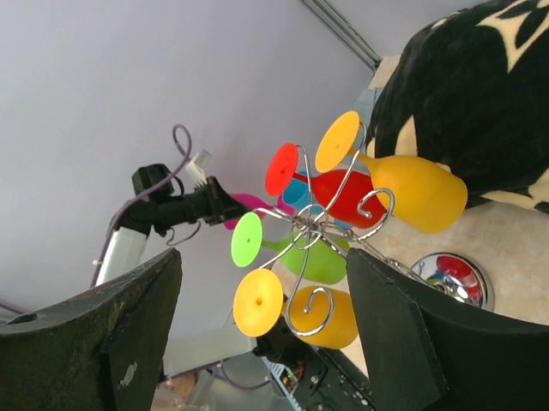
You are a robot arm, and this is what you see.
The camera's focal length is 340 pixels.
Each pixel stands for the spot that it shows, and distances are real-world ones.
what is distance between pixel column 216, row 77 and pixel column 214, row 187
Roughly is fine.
Approx. 302 mm.
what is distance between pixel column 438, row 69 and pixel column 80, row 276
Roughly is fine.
Approx. 851 mm.
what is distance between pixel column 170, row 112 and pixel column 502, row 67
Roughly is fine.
Approx. 649 mm.
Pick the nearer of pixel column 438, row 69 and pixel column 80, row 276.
Pixel column 438, row 69.
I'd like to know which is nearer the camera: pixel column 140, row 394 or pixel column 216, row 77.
Pixel column 140, row 394.
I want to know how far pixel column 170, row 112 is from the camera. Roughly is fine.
Approx. 786 mm.
